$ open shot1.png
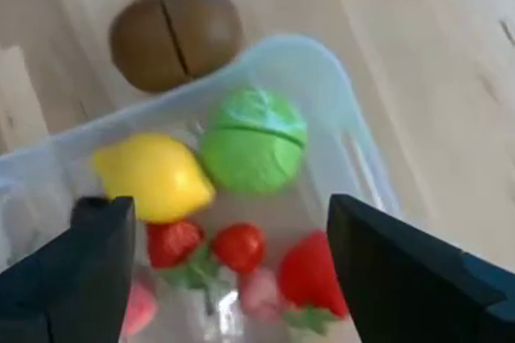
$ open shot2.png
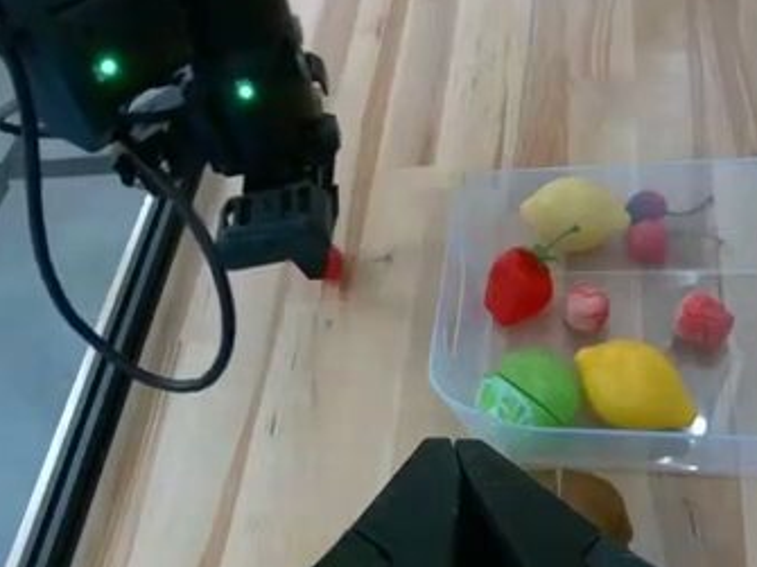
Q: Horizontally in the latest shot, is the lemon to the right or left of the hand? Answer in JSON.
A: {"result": "right"}
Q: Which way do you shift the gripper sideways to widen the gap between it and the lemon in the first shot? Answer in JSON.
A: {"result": "right"}
